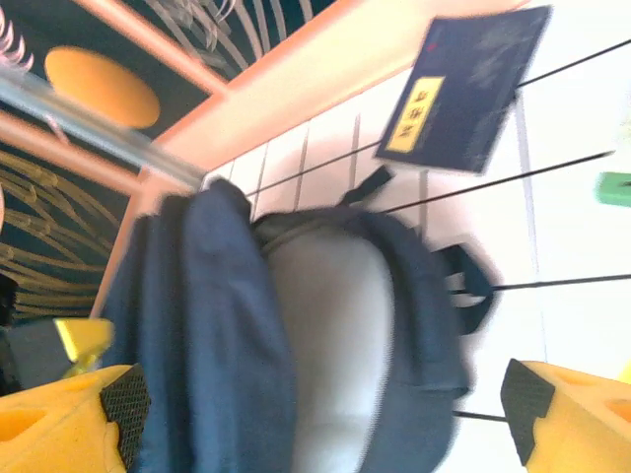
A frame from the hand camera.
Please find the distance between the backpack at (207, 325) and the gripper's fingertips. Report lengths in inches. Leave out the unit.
6.5
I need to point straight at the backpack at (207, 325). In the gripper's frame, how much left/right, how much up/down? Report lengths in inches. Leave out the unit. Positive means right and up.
-2.7, -3.3
